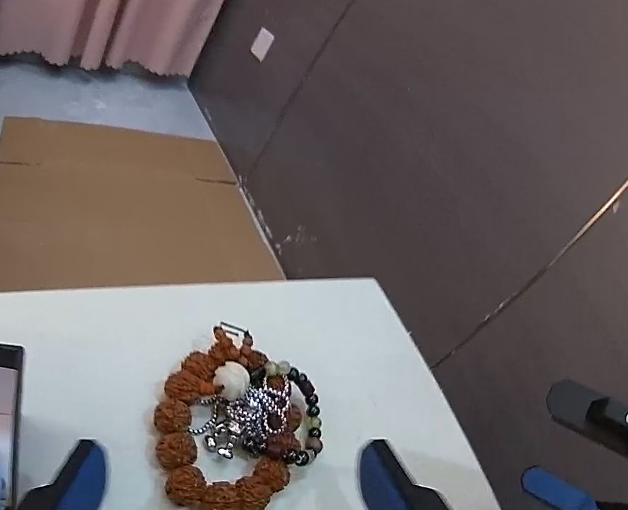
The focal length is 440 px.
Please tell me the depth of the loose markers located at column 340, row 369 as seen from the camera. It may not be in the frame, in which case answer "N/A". N/A
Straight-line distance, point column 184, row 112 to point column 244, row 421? 142 cm
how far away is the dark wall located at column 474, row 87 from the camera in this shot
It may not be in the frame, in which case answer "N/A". 69 cm
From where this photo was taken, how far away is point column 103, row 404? 18 cm
